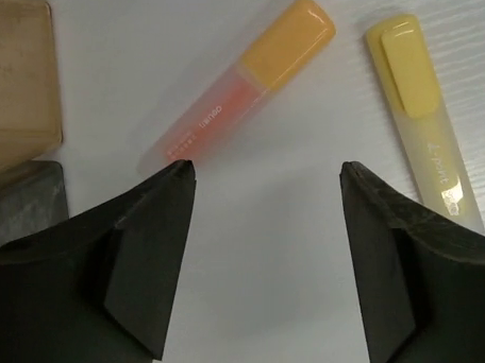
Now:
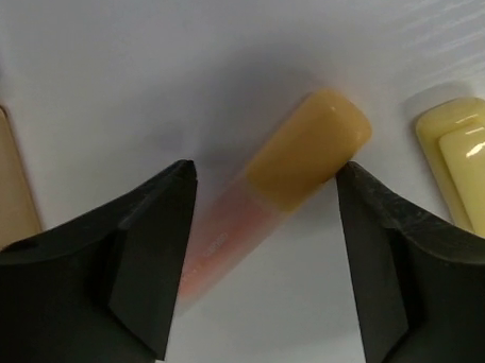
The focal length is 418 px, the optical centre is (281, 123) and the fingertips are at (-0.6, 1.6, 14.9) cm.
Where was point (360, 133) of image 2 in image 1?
[328, 29]
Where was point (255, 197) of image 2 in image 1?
[247, 77]
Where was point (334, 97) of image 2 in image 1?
[310, 2]
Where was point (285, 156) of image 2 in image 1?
[273, 45]
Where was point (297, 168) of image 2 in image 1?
[281, 54]
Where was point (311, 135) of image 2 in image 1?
[293, 30]
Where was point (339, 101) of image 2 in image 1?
[313, 6]
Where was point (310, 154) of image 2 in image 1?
[291, 43]
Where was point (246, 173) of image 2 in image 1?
[241, 59]
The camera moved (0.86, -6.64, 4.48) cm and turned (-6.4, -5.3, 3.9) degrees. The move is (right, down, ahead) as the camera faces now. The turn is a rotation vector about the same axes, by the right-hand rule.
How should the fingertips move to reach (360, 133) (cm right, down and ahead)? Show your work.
Same point in image 1: (328, 29)
Lens distortion: small
Corrected for the turn = (328, 29) rotated by (6.4, 5.3, -3.9) degrees = (361, -28)
Disparity in y = -28 - 133 = -161 px
Pixels from centre = -28 - 123 = -151 px
Depth = (focal length * move down - pixels from centre * move ahead) / disparity = (418 * (-6.64) - (-151) * 4.48) / (-161) = (-2775.52 - (-676.48)) / (-161) = -2099.04 / (-161) = 13.0 cm
Right of the camera = (x - centre x) * depth / focal length = (360 - 281) * 13.0 / 418 = 2.5 cm
Down from the camera = (y - centre y) * depth / focal length = (133 - 123) * 13.0 / 418 = 0.3 cm
From the fingertips = (right, down, depth) - fingertips = (2.5, 0.3, 13.0) - (-0.6, 1.6, 14.9) = (3.1, -1.3, -1.9) cm
Between the fingers? no
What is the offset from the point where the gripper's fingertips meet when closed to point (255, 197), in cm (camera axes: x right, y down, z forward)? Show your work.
Same point in image 1: (247, 77)
Lens distortion: small
Corrected for the turn = (247, 77) rotated by (6.4, 5.3, -3.9) degrees = (281, 30)
Disparity in y = 30 - 197 = -167 px
Pixels from centre = 30 - 123 = -93 px
Depth = (focal length * move down - pixels from centre * move ahead) / disparity = (418 * (-6.64) - (-93) * 4.48) / (-167) = (-2775.52 - (-416.64)) / (-167) = -2358.88 / (-167) = 14.1 cm
Right of the camera = (x - centre x) * depth / focal length = (255 - 281) * 14.1 / 418 = -0.9 cm
Down from the camera = (y - centre y) * depth / focal length = (197 - 123) * 14.1 / 418 = 2.5 cm
From the fingertips = (right, down, depth) - fingertips = (-0.9, 2.5, 14.1) - (-0.6, 1.6, 14.9) = (-0.3, 0.9, -0.8) cm
Between the fingers? yes
